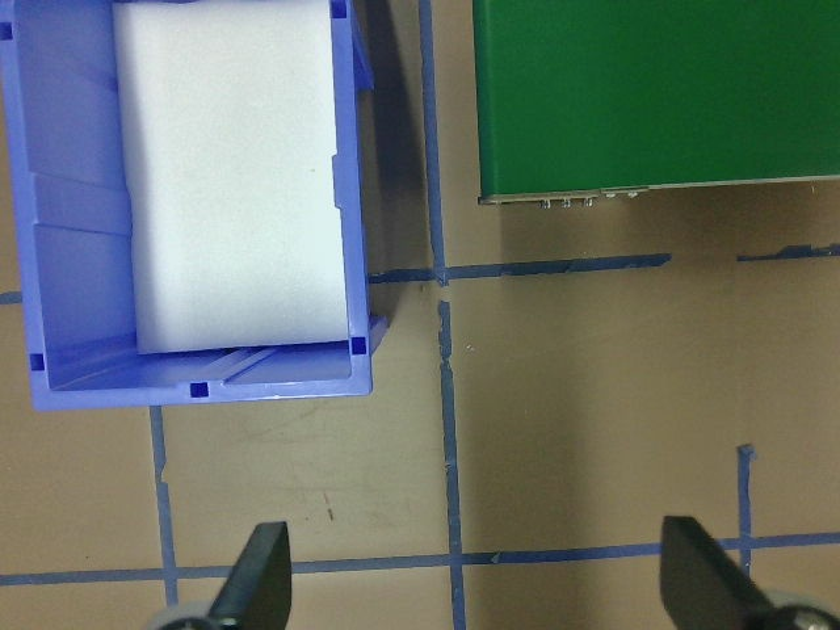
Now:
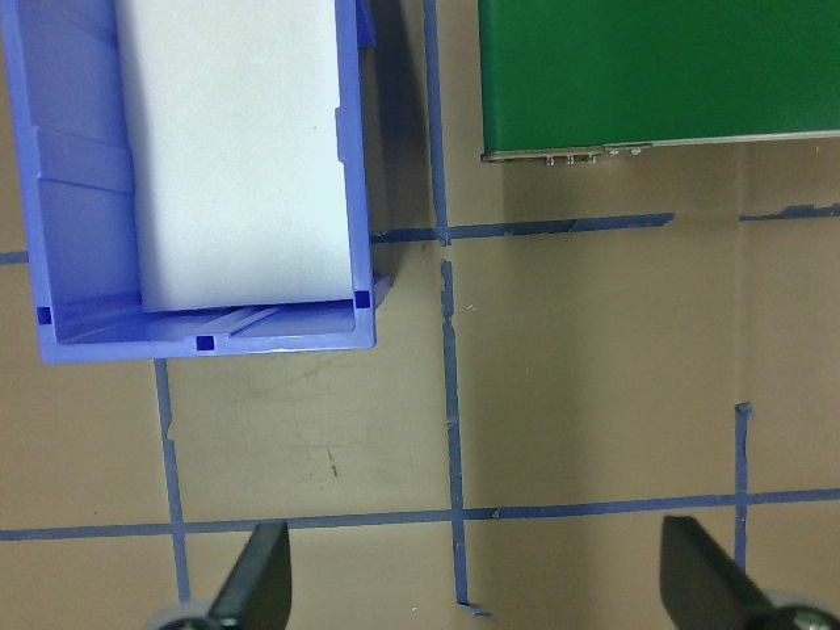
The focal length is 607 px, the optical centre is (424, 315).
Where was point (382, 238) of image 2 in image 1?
[379, 278]
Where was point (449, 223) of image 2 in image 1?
[447, 264]
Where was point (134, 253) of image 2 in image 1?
[130, 295]
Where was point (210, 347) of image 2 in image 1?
[204, 393]
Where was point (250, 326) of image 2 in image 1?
[245, 371]
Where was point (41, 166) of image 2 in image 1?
[37, 212]
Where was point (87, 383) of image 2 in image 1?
[80, 425]
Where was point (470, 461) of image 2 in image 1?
[469, 504]
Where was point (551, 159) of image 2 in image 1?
[548, 202]
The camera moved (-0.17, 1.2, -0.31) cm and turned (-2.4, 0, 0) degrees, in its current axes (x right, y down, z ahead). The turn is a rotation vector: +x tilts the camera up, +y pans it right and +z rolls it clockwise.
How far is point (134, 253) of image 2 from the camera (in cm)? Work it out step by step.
Same point in image 1: (130, 295)
Lens distortion: small
Corrected for the turn = (130, 295) rotated by (2.4, 0, 0) degrees = (129, 269)
Shift in y = 269 - 253 = 16 px
Pixels from centre = 269 - 315 = -46 px
Depth = (focal length · move down - pixels from centre · move ahead) / shift = (607 · 1.2 - (-46) · (-0.31)) / 16 = (728.4 - 14.26) / 16 = 714.14 / 16 = 44.6 cm
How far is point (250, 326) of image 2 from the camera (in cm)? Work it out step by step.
Same point in image 1: (245, 371)
Lens distortion: small
Corrected for the turn = (245, 371) rotated by (2.4, 0, 0) degrees = (246, 345)
Shift in y = 345 - 326 = 19 px
Pixels from centre = 345 - 315 = 30 px
Depth = (focal length · move down - pixels from centre · move ahead) / shift = (607 · 1.2 - 30 · (-0.31)) / 19 = (728.4 - (-9.3)) / 19 = 737.7 / 19 = 38.8 cm
